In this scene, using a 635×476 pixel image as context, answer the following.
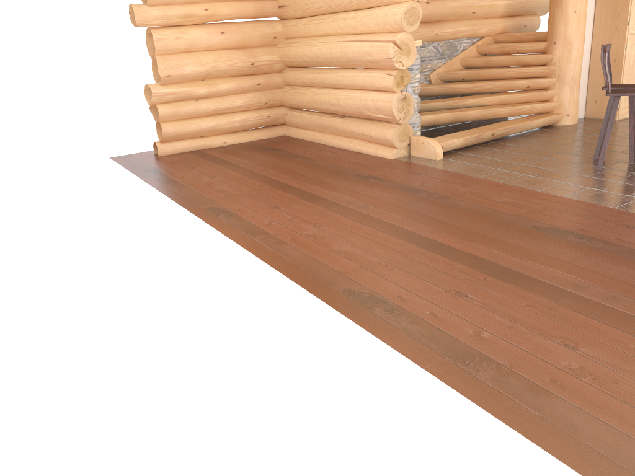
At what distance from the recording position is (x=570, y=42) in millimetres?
8579

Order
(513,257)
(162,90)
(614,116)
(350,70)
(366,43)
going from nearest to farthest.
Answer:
(513,257) → (614,116) → (366,43) → (350,70) → (162,90)

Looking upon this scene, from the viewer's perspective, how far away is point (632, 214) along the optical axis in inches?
189

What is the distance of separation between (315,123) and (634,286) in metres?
6.32

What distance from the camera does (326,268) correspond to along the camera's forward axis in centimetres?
421

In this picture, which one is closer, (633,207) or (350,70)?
(633,207)

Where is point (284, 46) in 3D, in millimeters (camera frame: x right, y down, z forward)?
(-563, -3256, 9330)

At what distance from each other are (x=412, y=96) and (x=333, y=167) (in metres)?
1.49

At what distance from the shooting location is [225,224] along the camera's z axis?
5.40m

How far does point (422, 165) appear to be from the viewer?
706 cm

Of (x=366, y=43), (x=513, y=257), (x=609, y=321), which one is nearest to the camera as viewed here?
(x=609, y=321)

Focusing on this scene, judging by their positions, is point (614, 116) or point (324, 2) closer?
point (614, 116)

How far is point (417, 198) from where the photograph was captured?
5.73 meters

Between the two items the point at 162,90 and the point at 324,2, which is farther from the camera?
the point at 162,90

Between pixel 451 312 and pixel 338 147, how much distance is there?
551cm

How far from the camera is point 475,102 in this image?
339 inches

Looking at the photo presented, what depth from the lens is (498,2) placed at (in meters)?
9.35

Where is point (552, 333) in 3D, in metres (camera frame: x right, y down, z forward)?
(1.33, 0.54, 3.11)

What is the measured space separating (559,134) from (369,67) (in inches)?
121

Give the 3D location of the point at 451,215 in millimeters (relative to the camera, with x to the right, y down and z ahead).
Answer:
(1253, -212, 5155)

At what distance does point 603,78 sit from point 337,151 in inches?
183

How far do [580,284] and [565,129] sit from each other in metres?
5.75

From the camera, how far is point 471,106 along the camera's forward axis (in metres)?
8.67
